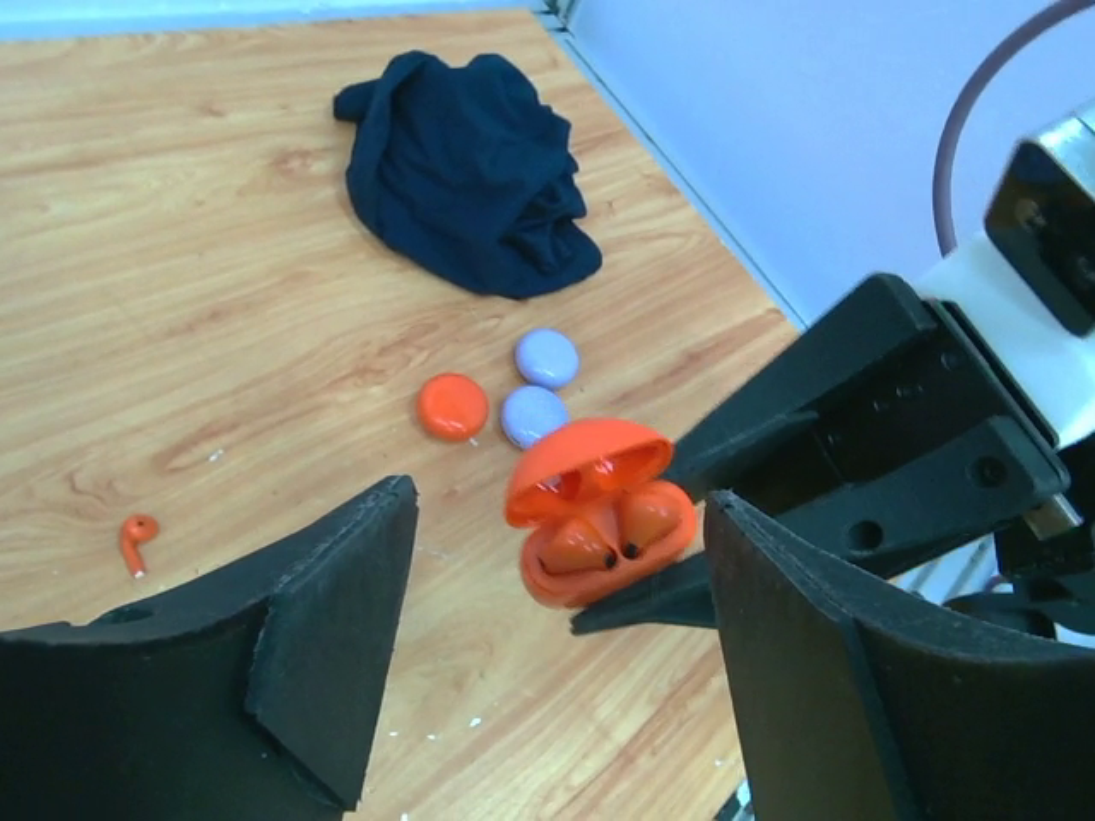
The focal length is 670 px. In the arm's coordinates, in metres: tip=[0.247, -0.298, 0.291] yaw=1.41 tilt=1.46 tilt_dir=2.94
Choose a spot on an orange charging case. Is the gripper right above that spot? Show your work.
Orange charging case: at (584, 466)
Spot straight below the gripper: (364, 702)
Offset right in the image ≈ 0.010 m
Offset up in the image ≈ 0.014 m
Image right, in the arm's axes = (cos(yaw), sin(yaw)) = (cos(1.41), sin(1.41)) = (0.160, 0.987)
Image up, in the arm's axes = (-sin(yaw), cos(yaw)) = (-0.987, 0.160)
Move = offset right × image right + offset up × image up = 0.010 × (0.160, 0.987) + 0.014 × (-0.987, 0.160) = (-0.012, 0.012) m
New position = tip + move = (0.247, -0.298) + (-0.012, 0.012) = (0.235, -0.286) m
Length of the move = √((-0.012)² + 0.012²) = 0.017 m
Lined up (within 0.02 m)? 0.017 < 0.02, so yes
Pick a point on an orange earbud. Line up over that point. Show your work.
Orange earbud: at (139, 529)
Spot straight below the gripper: (364, 702)
Offset right in the image ≈ -0.133 m
Offset up in the image ≈ 0.072 m
Image right, in the arm's axes = (cos(yaw), sin(yaw)) = (cos(1.41), sin(1.41)) = (0.160, 0.987)
Image up, in the arm's axes = (-sin(yaw), cos(yaw)) = (-0.987, 0.160)
Move = offset right × image right + offset up × image up = -0.133 × (0.160, 0.987) + 0.072 × (-0.987, 0.160) = (-0.092, -0.120) m
New position = tip + move = (0.247, -0.298) + (-0.092, -0.120) = (0.155, -0.418) m
Length of the move = √((-0.092)² + (-0.120)²) = 0.151 m
Lined up to begin with (within 0.02 m)? 0.151 ≥ 0.02, so no
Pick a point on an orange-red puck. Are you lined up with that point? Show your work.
Orange-red puck: at (454, 409)
Spot straight below the gripper: (364, 702)
Offset right in the image ≈ 0.023 m
Offset up in the image ≈ 0.183 m
Image right, in the arm's axes = (cos(yaw), sin(yaw)) = (cos(1.41), sin(1.41)) = (0.160, 0.987)
Image up, in the arm's axes = (-sin(yaw), cos(yaw)) = (-0.987, 0.160)
Move = offset right × image right + offset up × image up = 0.023 × (0.160, 0.987) + 0.183 × (-0.987, 0.160) = (-0.177, 0.052) m
New position = tip + move = (0.247, -0.298) + (-0.177, 0.052) = (0.070, -0.246) m
Length of the move = √((-0.177)² + 0.052²) = 0.184 m
Lined up (within 0.02 m)? 0.184 ≥ 0.02, so no
